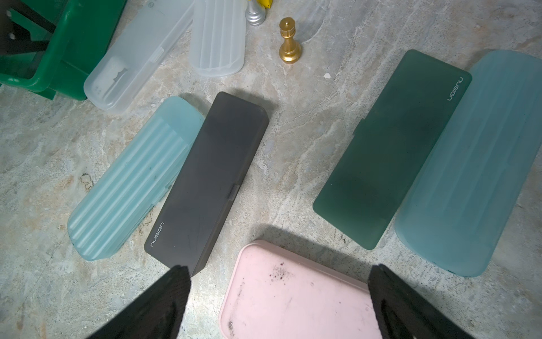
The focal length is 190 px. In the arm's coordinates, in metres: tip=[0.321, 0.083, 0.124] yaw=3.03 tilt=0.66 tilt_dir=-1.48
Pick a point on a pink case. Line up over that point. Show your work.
Pink case: at (288, 298)
Where the gripper would land: (290, 237)
Error right in the image ≈ 0.000 m
Error up in the image ≈ -0.047 m
Image right, in the arm's axes = (cos(yaw), sin(yaw)) = (cos(3.03), sin(3.03)) = (-0.994, 0.111)
Image up, in the arm's axes = (-sin(yaw), cos(yaw)) = (-0.111, -0.994)
Move = error right × image right + error up × image up = 0.000 × (-0.994, 0.111) + (-0.047) × (-0.111, -0.994) = (0.005, 0.047) m
New position = tip + move = (0.321, 0.083) + (0.005, 0.047) = (0.326, 0.130) m
Distance to move = √(0.005² + 0.047²) = 0.047 m
Lined up before the move (within 0.02 m)? 0.047 ≥ 0.02, so no
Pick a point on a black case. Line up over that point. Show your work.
Black case: at (187, 227)
Where the gripper would land: (290, 237)
Error right in the image ≈ -0.115 m
Error up in the image ≈ 0.008 m
Image right, in the arm's axes = (cos(yaw), sin(yaw)) = (cos(3.03), sin(3.03)) = (-0.994, 0.111)
Image up, in the arm's axes = (-sin(yaw), cos(yaw)) = (-0.111, -0.994)
Move = error right × image right + error up × image up = -0.115 × (-0.994, 0.111) + 0.008 × (-0.111, -0.994) = (0.113, -0.021) m
New position = tip + move = (0.321, 0.083) + (0.113, -0.021) = (0.434, 0.062) m
Distance to move = √(0.113² + (-0.021)²) = 0.115 m
Lined up before the move (within 0.02 m)? 0.115 ≥ 0.02, so no
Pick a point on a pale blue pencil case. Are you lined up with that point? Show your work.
Pale blue pencil case: at (136, 181)
Where the gripper would land: (290, 237)
Error right in the image ≈ -0.201 m
Error up in the image ≈ 0.059 m
Image right, in the arm's axes = (cos(yaw), sin(yaw)) = (cos(3.03), sin(3.03)) = (-0.994, 0.111)
Image up, in the arm's axes = (-sin(yaw), cos(yaw)) = (-0.111, -0.994)
Move = error right × image right + error up × image up = -0.201 × (-0.994, 0.111) + 0.059 × (-0.111, -0.994) = (0.193, -0.081) m
New position = tip + move = (0.321, 0.083) + (0.193, -0.081) = (0.514, 0.002) m
Distance to move = √(0.193² + (-0.081)²) = 0.209 m
Lined up (within 0.02 m)? 0.209 ≥ 0.02, so no
